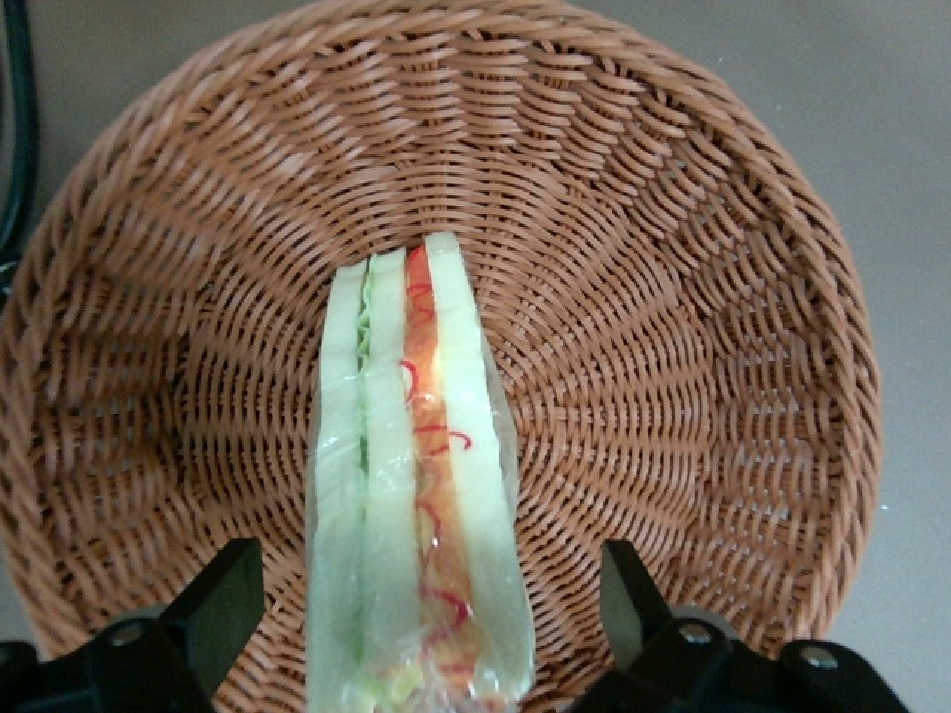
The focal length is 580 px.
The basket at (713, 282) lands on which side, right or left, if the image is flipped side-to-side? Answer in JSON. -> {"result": "left"}
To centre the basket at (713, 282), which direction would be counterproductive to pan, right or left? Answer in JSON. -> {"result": "left"}
